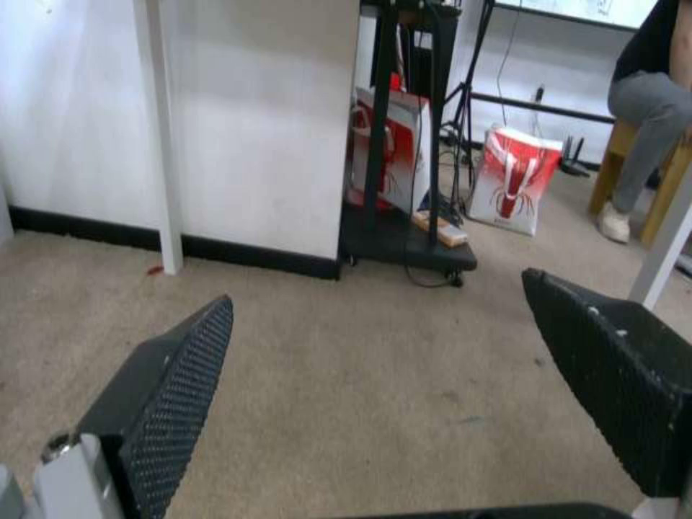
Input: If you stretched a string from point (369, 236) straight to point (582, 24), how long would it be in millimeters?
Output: 2423mm.
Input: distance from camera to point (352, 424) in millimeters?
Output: 652mm.
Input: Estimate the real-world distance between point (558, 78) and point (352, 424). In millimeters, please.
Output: 2961mm.
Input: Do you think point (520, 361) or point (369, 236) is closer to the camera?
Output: Point (520, 361).
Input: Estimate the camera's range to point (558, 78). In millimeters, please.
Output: 2731mm.
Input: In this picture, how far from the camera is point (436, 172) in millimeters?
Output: 1028mm.
